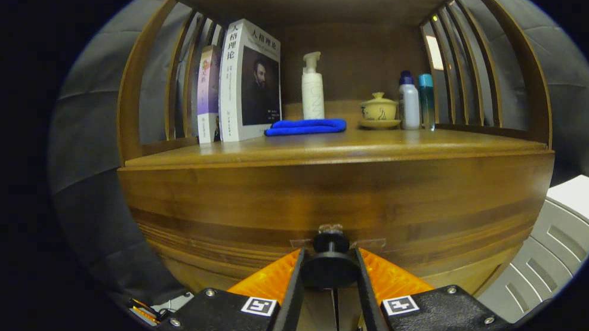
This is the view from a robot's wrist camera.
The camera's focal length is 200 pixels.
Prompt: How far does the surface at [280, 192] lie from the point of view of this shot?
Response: 14.4 centimeters

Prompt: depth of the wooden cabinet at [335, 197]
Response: 13.6 centimeters

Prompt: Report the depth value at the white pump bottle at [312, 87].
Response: 35.3 centimeters

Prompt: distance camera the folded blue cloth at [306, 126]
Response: 32.4 centimeters

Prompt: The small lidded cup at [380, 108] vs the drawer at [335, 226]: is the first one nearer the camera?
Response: No

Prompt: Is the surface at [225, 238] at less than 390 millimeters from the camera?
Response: Yes

